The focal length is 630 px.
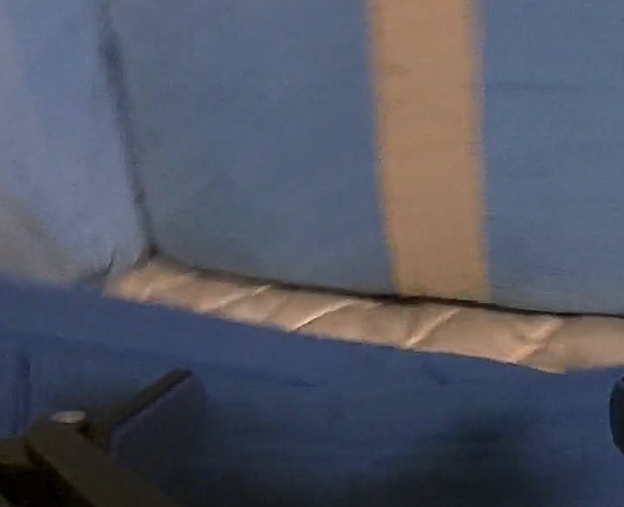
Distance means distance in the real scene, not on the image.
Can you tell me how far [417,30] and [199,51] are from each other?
0.11 m

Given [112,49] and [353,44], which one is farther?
[112,49]

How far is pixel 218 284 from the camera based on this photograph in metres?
0.36

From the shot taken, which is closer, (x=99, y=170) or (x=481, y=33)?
(x=481, y=33)

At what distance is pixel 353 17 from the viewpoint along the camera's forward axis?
0.25 meters

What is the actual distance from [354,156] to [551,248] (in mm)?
95

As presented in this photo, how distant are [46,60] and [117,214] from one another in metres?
0.10

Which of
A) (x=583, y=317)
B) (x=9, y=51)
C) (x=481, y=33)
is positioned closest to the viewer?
(x=481, y=33)

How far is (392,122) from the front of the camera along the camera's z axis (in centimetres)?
26.5

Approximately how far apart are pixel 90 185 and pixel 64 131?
1.35 inches

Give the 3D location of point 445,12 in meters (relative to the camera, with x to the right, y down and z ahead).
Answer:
(0.051, -0.095, 0.236)

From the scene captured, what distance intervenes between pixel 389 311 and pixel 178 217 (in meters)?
0.13

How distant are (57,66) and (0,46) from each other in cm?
4.3

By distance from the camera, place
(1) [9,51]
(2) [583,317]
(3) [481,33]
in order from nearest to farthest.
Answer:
(3) [481,33]
(2) [583,317]
(1) [9,51]

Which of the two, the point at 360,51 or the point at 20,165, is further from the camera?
the point at 20,165

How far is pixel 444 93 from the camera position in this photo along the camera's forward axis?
250 mm

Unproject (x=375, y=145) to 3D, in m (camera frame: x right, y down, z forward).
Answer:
(0.027, -0.046, 0.273)

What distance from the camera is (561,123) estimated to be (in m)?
0.24

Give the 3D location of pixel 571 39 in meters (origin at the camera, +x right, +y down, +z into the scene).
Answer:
(0.097, -0.082, 0.221)

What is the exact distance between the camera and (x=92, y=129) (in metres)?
0.34

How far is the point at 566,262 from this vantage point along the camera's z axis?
26.7cm

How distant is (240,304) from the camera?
341 millimetres

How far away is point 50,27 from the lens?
0.33 meters
